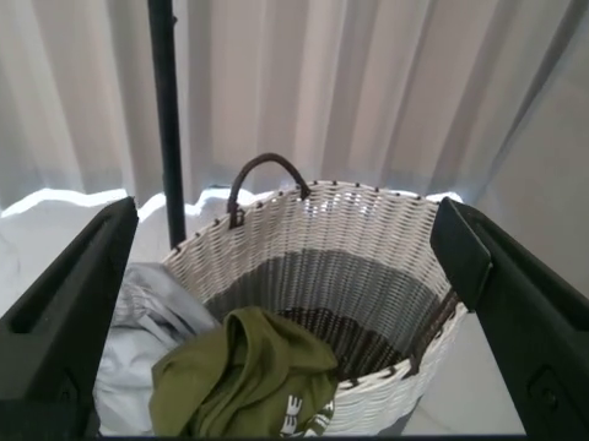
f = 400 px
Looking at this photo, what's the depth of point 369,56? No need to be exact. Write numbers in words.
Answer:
forty-seven inches
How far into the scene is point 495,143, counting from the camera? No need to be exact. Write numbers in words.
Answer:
fifty-six inches
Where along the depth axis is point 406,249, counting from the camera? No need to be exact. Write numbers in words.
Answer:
twenty-eight inches
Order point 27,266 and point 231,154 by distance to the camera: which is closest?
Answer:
point 27,266
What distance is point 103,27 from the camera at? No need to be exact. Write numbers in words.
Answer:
thirty-nine inches
